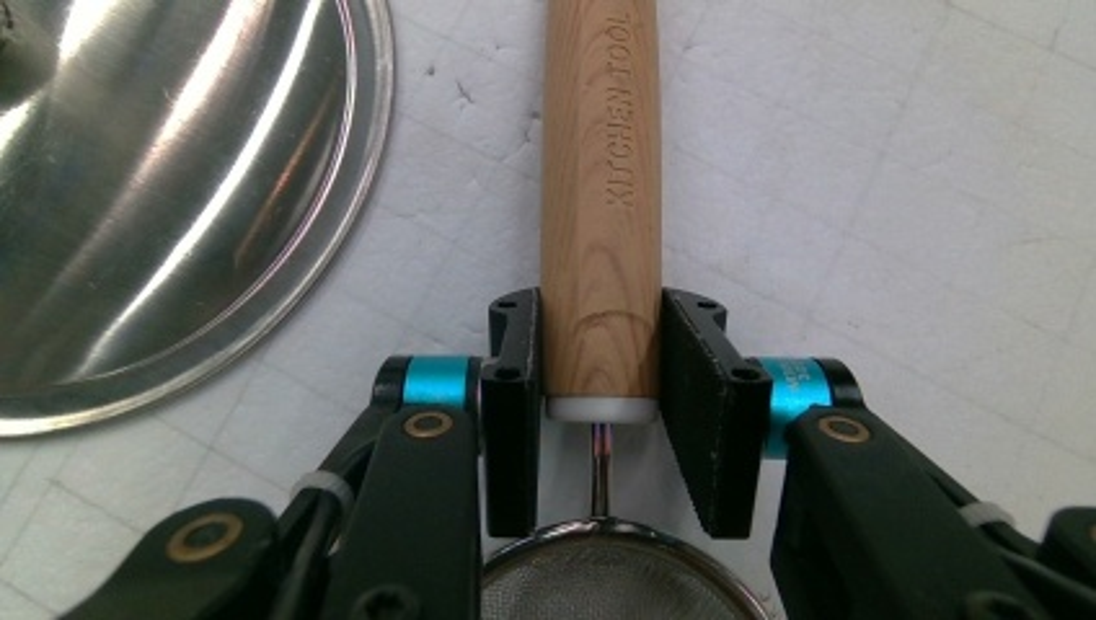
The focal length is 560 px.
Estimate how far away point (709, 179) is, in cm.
11.9
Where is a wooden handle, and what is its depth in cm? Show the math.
Pixel: (603, 156)
Endpoints: (544, 206), (660, 206)
Size in pixels = 660 - 544 = 116 px
True size ≈ 1.9 cm
Depth = focal length · true size / size in pixels = 560 · 1.9 / 116 = 9.2 cm
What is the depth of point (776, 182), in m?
0.119
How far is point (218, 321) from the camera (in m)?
0.110
